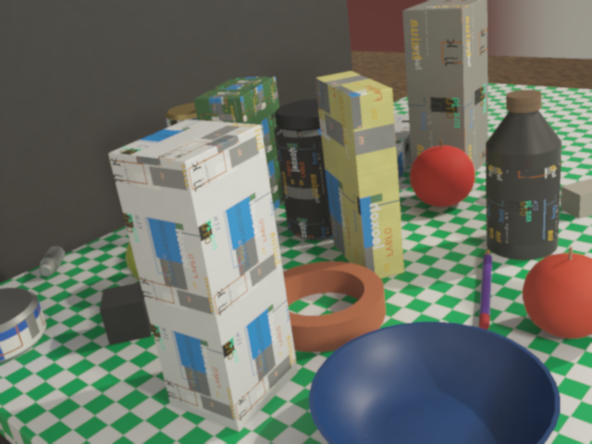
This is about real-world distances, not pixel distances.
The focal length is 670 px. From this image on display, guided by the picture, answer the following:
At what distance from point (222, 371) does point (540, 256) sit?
0.339 meters

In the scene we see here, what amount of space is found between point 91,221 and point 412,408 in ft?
2.377

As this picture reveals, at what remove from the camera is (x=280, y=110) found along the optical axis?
2.291ft

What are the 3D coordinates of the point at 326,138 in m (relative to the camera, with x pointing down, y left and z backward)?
(-0.080, -0.030, -0.647)

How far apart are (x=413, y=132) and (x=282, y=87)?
519mm

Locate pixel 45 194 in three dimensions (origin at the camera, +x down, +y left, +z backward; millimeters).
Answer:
(-40, 366, -986)

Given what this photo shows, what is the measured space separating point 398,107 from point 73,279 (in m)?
0.664

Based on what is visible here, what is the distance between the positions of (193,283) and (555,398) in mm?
230

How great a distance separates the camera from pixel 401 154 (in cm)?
86.2

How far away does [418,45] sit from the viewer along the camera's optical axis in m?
0.789

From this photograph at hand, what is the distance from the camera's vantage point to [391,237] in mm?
619

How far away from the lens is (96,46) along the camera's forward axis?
100.1 cm

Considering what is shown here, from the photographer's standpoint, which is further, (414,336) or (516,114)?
(516,114)

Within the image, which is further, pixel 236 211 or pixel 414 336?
pixel 414 336

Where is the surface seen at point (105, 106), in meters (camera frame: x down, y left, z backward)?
(-0.176, 0.291, -1.031)

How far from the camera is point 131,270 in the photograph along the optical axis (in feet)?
2.146

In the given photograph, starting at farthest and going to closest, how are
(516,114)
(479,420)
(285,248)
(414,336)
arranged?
(285,248), (516,114), (414,336), (479,420)

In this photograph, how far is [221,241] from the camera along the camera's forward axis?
42.0cm

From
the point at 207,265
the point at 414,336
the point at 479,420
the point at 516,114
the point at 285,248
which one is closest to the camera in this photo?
the point at 207,265

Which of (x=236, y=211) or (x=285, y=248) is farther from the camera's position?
(x=285, y=248)

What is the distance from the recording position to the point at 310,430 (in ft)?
1.499

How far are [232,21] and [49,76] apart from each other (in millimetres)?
360

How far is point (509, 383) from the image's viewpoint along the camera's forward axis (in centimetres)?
44.9
